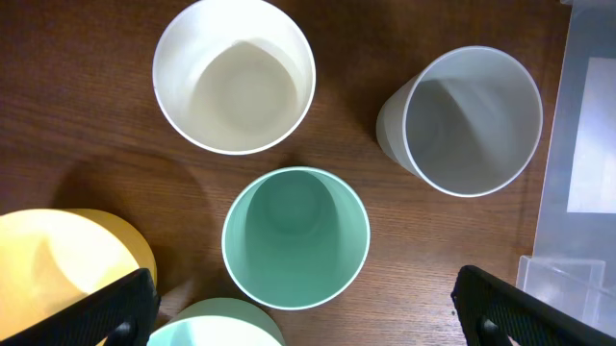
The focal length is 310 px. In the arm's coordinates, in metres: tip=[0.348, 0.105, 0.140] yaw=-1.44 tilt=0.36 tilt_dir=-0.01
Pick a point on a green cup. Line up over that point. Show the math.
Green cup: pixel (295, 234)
Where the gripper would land: (297, 199)
Offset right in the picture ≈ -0.002 m
Offset up in the picture ≈ -0.028 m
Picture right, in the arm's axes = (cos(yaw), sin(yaw)) = (cos(-1.44), sin(-1.44)) = (0.130, -0.991)
Picture up, in the arm's axes = (-sin(yaw), cos(yaw)) = (0.991, 0.130)
Move = offset right · picture right + offset up · picture up = -0.002 · (0.130, -0.991) + (-0.028) · (0.991, 0.130) = (-0.028, -0.002) m
Goal = tip + move = (0.348, 0.105) + (-0.028, -0.002) = (0.320, 0.103) m
Length of the move = √((-0.028)² + (-0.002)²) = 0.028 m
Lined up to begin with (within 0.02 m)? 0.028 ≥ 0.02, so no
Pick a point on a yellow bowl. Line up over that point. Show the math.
Yellow bowl: pixel (71, 249)
Where the gripper would land: (297, 199)
Offset right in the picture ≈ -0.173 m
Offset up in the picture ≈ -0.039 m
Picture right, in the arm's axes = (cos(yaw), sin(yaw)) = (cos(-1.44), sin(-1.44)) = (0.130, -0.991)
Picture up, in the arm's axes = (-sin(yaw), cos(yaw)) = (0.991, 0.130)
Move = offset right · picture right + offset up · picture up = -0.173 · (0.130, -0.991) + (-0.039) · (0.991, 0.130) = (-0.061, 0.166) m
Goal = tip + move = (0.348, 0.105) + (-0.061, 0.166) = (0.287, 0.271) m
Length of the move = √((-0.061)² + 0.166²) = 0.177 m
Lined up to begin with (within 0.02 m)? 0.177 ≥ 0.02, so no
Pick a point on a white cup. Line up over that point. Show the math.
White cup: pixel (460, 120)
Where the gripper would land: (297, 199)
Offset right in the picture ≈ 0.117 m
Offset up in the picture ≈ 0.060 m
Picture right, in the arm's axes = (cos(yaw), sin(yaw)) = (cos(-1.44), sin(-1.44)) = (0.130, -0.991)
Picture up, in the arm's axes = (-sin(yaw), cos(yaw)) = (0.991, 0.130)
Move = offset right · picture right + offset up · picture up = 0.117 · (0.130, -0.991) + 0.060 · (0.991, 0.130) = (0.075, -0.108) m
Goal = tip + move = (0.348, 0.105) + (0.075, -0.108) = (0.423, -0.003) m
Length of the move = √(0.075² + (-0.108)²) = 0.131 m
Lined up to begin with (within 0.02 m)? 0.131 ≥ 0.02, so no
